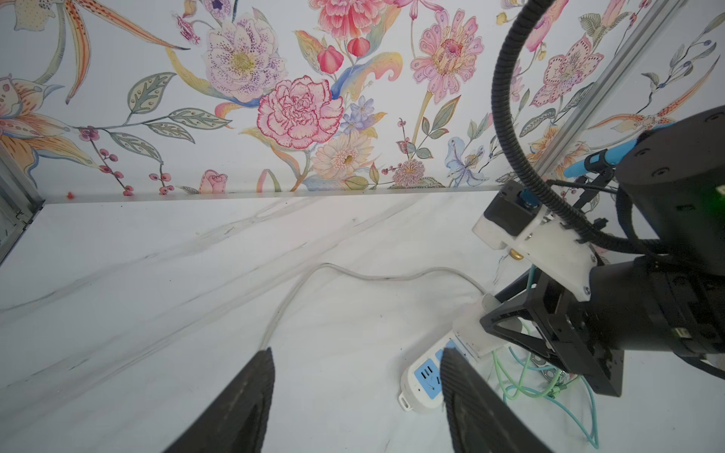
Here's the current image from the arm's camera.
[request] Q: in the gripper frame, how should the end effector translate to align with the power strip?
(A) left by 76 mm, then up by 225 mm (B) right by 76 mm, then up by 225 mm (C) left by 76 mm, then down by 225 mm (D) right by 76 mm, then down by 225 mm
[reply] D
[request] From the fingertips, how far forward (along the gripper axis) is the power strip?
(A) 260 mm (B) 525 mm (C) 63 mm (D) 128 mm
[reply] D
